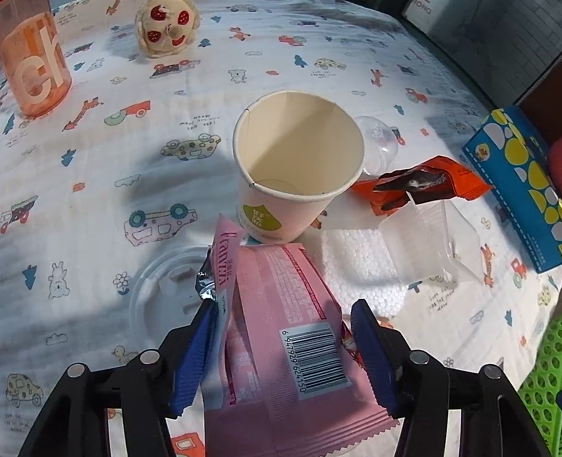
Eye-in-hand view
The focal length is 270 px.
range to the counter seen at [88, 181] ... 17.5 centimetres
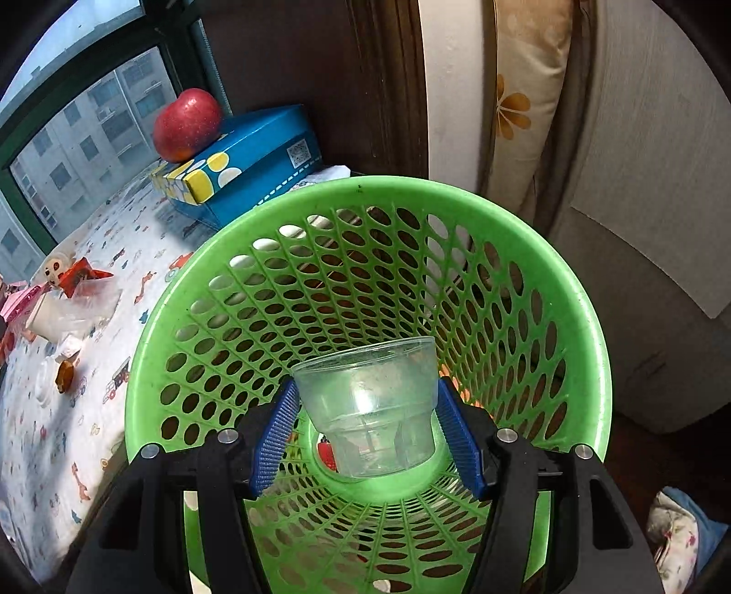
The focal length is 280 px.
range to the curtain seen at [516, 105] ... 32.8 centimetres
